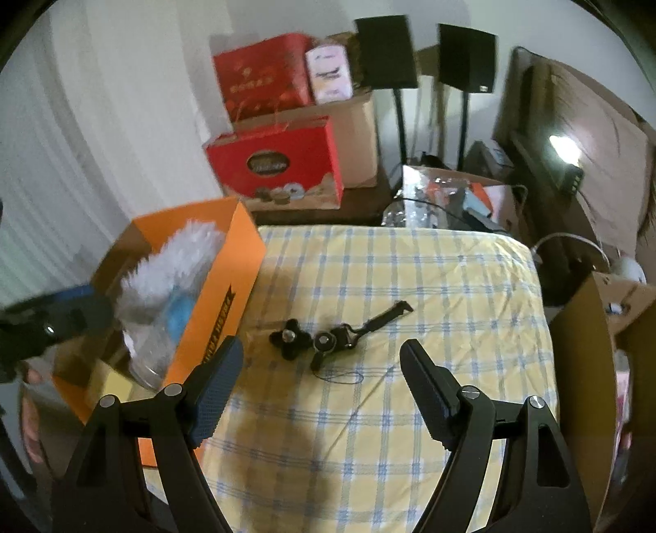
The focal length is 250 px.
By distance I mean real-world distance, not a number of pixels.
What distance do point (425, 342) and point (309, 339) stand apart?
0.385 feet

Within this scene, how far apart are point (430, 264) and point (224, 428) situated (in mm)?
296

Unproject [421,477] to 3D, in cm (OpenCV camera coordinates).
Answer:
(8.5, 17.5, 14.9)

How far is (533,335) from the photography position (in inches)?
7.84

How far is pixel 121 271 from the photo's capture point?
0.317m

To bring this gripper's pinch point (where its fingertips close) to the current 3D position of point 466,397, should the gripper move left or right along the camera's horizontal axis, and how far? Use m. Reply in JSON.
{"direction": "right", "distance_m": 0.047}

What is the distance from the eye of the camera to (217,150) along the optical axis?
1.840ft

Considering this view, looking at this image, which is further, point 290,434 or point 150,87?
point 150,87

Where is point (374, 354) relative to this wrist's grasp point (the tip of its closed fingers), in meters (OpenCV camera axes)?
(0.050, 0.045, 0.103)

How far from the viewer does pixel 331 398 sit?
0.212 metres

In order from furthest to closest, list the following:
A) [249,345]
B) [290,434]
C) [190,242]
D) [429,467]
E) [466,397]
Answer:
[190,242] → [249,345] → [290,434] → [429,467] → [466,397]

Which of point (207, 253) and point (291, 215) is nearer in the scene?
point (207, 253)

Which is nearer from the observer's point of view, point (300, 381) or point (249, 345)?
point (300, 381)

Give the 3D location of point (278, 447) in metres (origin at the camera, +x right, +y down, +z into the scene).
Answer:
(-0.040, 0.161, 0.187)

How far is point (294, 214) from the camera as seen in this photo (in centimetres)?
69.2

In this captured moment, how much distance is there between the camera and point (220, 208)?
29.0 cm

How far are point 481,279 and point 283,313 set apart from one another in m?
0.239

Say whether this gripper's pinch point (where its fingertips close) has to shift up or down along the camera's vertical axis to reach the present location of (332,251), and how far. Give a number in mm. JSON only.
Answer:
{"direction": "up", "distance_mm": 62}

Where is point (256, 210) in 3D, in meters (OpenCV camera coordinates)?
(-0.193, -0.179, 0.709)

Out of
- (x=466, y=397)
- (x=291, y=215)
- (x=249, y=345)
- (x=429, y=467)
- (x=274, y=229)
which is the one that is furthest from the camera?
(x=291, y=215)

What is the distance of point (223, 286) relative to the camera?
0.232m

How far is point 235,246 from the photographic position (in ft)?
0.835

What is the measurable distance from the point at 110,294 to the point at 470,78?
97.6 centimetres

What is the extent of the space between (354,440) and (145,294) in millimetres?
285

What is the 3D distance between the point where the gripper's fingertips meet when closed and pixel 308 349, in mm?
127

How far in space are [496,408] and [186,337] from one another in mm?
200

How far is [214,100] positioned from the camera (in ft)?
1.675
